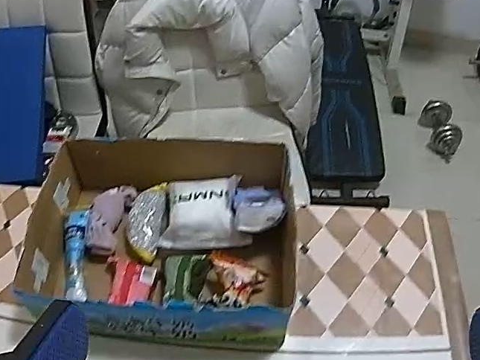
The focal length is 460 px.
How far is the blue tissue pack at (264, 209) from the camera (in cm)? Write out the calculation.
Real size ≈ 6.6 cm
Endpoints: (233, 212), (286, 207)
Size in the image = √((286 − 233)² + (212 − 207)²) = 53 px
Distance = focal length × real size ÷ size in the image = 460 × 6.6 ÷ 53 = 57.3 cm
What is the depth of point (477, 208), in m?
1.592
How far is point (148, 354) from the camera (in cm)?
51.7
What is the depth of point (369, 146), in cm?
161.6
